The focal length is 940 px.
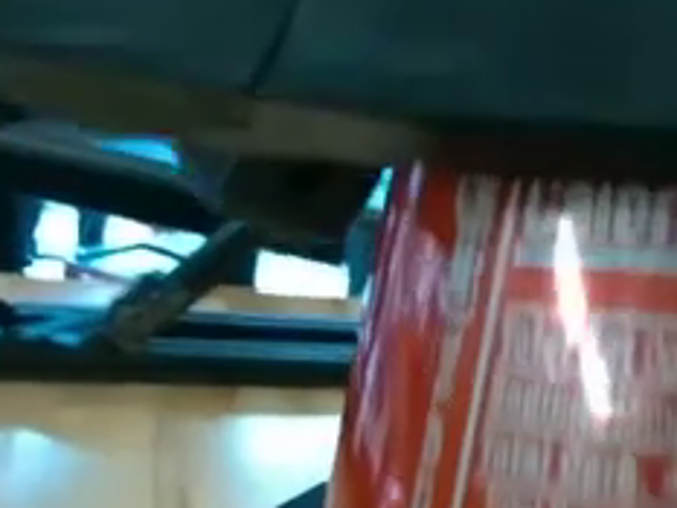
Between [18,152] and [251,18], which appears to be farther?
[18,152]

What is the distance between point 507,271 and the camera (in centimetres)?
6.6

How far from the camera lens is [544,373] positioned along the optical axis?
0.06m

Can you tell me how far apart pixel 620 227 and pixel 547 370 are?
0.01 metres

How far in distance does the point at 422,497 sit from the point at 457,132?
0.03m

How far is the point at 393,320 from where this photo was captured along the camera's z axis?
2.92 inches

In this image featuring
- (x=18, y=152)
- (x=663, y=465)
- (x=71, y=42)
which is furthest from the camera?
(x=18, y=152)

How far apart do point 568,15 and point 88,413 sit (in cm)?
49.1

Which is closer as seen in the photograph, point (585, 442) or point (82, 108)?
point (585, 442)

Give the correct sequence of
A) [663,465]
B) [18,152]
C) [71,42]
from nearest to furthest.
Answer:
[663,465], [71,42], [18,152]

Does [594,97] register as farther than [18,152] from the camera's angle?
No

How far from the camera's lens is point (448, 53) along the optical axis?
0.213ft

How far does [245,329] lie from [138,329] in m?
0.07

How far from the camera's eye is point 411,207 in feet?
0.25

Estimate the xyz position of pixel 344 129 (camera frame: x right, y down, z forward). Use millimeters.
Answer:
(1, -9, 71)

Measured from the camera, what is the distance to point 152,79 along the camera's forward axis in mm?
76

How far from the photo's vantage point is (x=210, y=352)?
57.2 centimetres

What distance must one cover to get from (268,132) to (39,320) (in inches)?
20.71

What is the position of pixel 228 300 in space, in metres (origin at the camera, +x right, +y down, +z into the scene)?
(-0.070, 0.032, 0.660)

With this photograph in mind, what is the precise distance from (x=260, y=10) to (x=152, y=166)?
0.75m

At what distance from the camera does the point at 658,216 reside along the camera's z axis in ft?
0.20

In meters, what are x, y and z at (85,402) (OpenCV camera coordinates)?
(-0.130, 0.080, 0.535)

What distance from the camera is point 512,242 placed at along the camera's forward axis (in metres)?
0.07
